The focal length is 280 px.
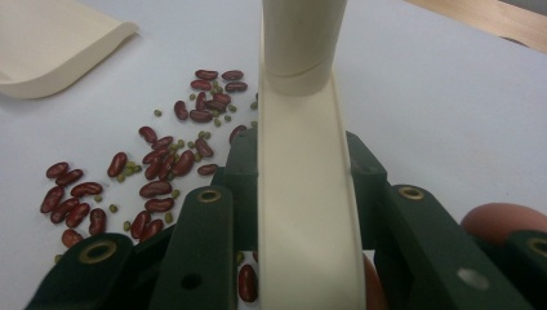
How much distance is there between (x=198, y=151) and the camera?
7.03 inches

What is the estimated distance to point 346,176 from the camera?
0.262 feet

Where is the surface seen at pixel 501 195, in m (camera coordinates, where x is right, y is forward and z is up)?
(0.138, 0.168, -0.025)

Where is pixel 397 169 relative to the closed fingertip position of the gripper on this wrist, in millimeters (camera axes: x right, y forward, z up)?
(70, 63, -3)

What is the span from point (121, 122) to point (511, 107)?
278mm

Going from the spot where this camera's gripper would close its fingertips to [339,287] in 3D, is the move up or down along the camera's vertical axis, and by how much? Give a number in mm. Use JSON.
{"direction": "down", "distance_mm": 25}

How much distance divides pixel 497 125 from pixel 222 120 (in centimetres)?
19.1

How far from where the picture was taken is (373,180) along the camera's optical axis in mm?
80

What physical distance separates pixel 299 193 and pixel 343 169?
0.048ft

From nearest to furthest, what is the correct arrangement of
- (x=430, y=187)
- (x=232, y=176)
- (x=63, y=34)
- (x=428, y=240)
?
(x=428, y=240) → (x=232, y=176) → (x=430, y=187) → (x=63, y=34)

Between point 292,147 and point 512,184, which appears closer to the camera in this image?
point 292,147

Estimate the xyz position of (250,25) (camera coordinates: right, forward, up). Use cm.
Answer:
(-1.9, 24.4, 11.3)

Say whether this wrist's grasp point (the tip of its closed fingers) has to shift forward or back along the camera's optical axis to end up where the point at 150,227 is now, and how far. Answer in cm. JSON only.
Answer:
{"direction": "forward", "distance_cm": 4.0}

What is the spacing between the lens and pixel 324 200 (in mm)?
76

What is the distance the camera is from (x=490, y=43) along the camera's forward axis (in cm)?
23.9

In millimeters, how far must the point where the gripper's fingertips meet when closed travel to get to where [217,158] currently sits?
78

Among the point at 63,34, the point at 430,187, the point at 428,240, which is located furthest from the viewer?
the point at 63,34

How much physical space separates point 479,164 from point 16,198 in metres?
0.283

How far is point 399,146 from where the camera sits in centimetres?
18.4

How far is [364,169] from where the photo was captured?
82mm

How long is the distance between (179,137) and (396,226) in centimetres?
15.1

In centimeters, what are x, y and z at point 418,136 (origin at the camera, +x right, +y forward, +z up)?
(9.8, 18.9, 1.2)

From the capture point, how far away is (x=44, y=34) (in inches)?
9.03

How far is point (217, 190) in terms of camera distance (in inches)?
3.02

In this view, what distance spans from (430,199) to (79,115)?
0.707ft

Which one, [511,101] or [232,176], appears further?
[511,101]
